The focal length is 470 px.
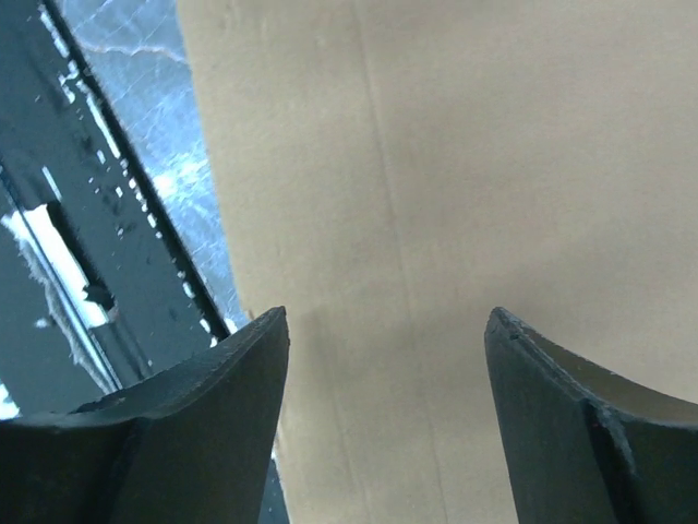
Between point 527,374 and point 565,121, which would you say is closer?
point 527,374

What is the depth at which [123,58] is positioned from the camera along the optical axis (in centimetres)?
25.3

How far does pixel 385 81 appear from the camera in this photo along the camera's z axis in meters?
0.212

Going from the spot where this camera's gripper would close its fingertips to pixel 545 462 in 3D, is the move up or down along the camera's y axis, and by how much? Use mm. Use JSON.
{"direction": "down", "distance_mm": 22}

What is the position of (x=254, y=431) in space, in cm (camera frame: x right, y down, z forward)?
(-2.2, 4.0, 11.2)

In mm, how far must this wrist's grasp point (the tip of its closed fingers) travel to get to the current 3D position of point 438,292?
82

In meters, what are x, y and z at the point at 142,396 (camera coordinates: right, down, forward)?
(-0.034, 0.023, 0.082)

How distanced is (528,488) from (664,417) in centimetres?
4.9

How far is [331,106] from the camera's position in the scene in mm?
212

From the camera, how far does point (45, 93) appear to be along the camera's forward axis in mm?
256

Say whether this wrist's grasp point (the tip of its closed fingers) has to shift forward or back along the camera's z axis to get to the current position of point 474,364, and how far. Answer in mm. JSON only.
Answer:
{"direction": "forward", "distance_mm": 78}

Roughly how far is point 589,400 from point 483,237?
6.05 inches

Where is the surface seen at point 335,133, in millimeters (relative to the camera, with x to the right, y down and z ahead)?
(-5, -57, 213)

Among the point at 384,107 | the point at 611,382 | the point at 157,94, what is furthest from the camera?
the point at 157,94

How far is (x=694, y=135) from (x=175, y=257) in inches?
10.79

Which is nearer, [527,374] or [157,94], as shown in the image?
[527,374]

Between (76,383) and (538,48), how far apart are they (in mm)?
295

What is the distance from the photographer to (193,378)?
9.2 centimetres

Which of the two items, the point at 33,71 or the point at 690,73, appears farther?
the point at 33,71

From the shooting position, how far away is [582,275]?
0.726 feet

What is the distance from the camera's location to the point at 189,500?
3.08 inches

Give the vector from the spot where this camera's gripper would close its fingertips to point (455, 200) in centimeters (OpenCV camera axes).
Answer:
(3.8, -4.6, 7.0)

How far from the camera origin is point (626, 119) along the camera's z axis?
21.8 cm

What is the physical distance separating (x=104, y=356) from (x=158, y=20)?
17.9 centimetres

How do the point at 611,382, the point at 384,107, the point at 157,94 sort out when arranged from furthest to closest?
the point at 157,94 > the point at 384,107 > the point at 611,382

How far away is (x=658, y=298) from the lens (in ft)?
0.723

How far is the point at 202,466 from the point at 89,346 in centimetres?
21.2
